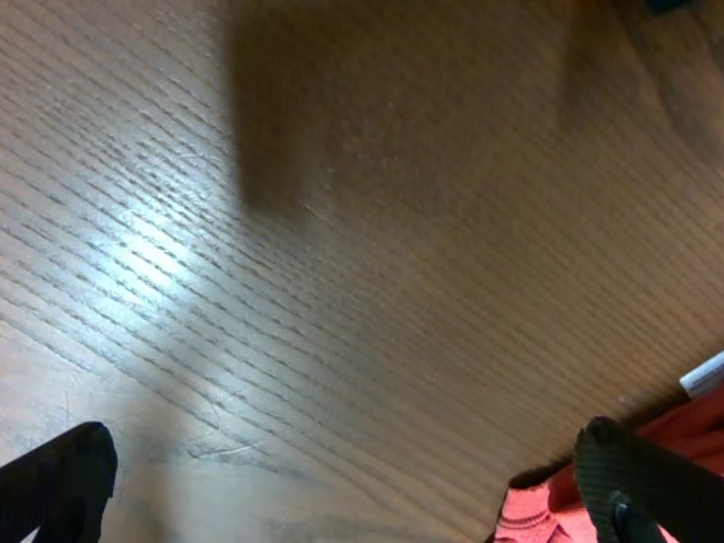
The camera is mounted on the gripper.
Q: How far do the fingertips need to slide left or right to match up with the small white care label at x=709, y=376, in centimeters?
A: right by 14.8cm
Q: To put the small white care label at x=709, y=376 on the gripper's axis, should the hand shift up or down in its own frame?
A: down
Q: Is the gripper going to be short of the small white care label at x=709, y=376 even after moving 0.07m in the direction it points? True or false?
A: true
